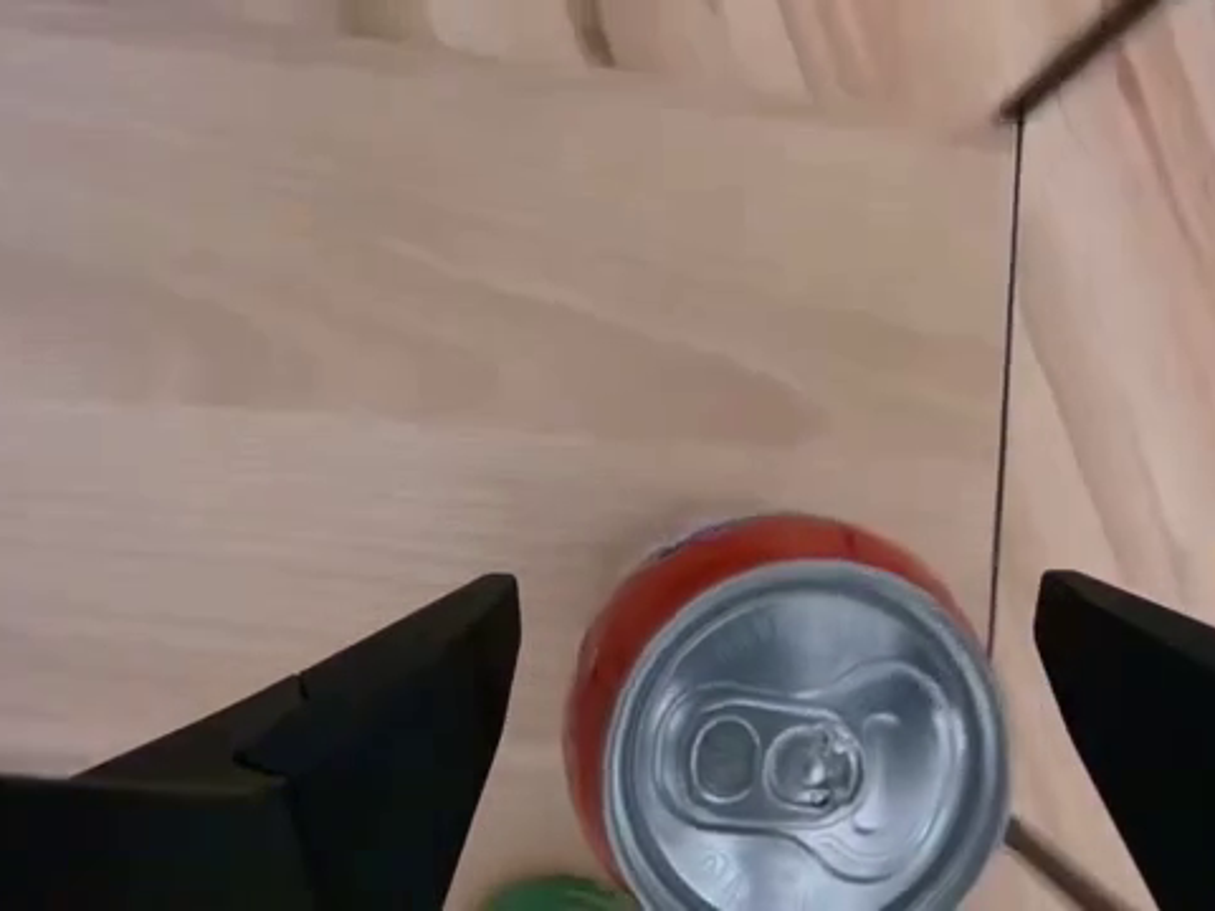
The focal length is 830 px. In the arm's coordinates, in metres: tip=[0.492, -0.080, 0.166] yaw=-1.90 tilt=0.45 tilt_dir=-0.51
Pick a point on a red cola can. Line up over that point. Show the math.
Red cola can: pixel (785, 755)
Spot straight below the gripper: (783, 596)
Offset right in the picture ≈ 0.001 m
Offset up in the picture ≈ -0.022 m
Picture right, in the arm's axes = (cos(yaw), sin(yaw)) = (cos(-1.90), sin(-1.90)) = (-0.323, -0.946)
Picture up, in the arm's axes = (-sin(yaw), cos(yaw)) = (0.946, -0.323)
Move = offset right · picture right + offset up · picture up = 0.001 · (-0.323, -0.946) + (-0.022) · (0.946, -0.323) = (-0.021, 0.006) m
Target = tip + move = (0.492, -0.080) + (-0.021, 0.006) = (0.471, -0.074) m
Length of the move = √((-0.021)² + 0.006²) = 0.022 m
Lined up before the move (within 0.02 m)? 0.022 ≥ 0.02, so no
